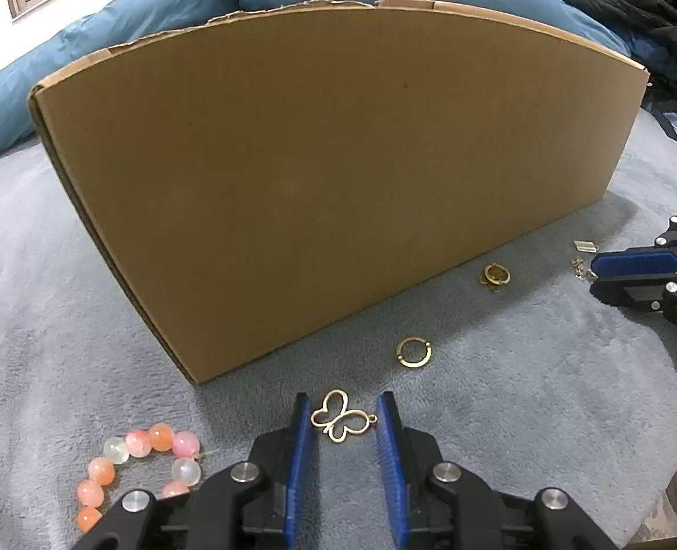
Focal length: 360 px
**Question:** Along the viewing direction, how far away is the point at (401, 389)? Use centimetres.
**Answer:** 11.8 centimetres

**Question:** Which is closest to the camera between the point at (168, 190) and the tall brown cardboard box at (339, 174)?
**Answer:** The point at (168, 190)

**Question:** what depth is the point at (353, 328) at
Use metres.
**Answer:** 0.138 metres

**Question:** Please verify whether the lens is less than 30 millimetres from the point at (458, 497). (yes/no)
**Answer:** No

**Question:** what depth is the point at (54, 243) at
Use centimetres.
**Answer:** 19.9 centimetres

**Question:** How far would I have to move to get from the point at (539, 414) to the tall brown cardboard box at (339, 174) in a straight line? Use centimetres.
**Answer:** 10.6 centimetres

